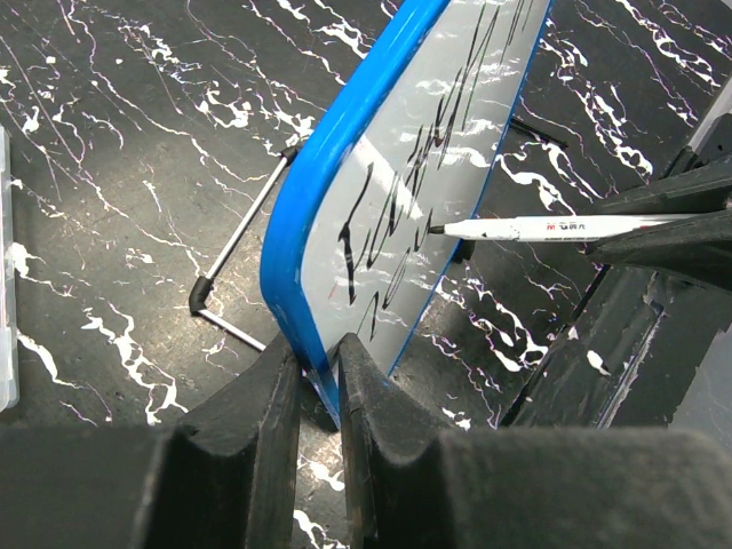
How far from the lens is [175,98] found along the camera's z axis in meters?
0.38

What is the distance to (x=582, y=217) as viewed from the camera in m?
0.20

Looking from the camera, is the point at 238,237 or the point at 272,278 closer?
the point at 272,278

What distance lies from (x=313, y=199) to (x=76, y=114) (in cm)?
36.2

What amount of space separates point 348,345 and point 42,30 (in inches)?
15.52

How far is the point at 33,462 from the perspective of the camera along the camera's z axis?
0.03m

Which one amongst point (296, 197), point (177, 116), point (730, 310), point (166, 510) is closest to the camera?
point (166, 510)

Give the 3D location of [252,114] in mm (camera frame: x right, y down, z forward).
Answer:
(-93, -129, 394)

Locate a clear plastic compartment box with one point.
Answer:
(5, 229)

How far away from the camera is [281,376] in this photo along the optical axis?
4.01 inches

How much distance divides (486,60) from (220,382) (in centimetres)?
27.2

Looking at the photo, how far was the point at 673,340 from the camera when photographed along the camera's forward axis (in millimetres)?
467

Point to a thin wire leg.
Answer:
(237, 237)

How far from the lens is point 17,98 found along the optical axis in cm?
34.0

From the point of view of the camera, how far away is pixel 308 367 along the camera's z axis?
0.12m

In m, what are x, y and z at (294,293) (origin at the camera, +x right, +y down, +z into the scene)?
(-0.013, 0.003, 0.087)

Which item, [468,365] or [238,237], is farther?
[468,365]

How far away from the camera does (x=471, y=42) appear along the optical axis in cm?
12.3
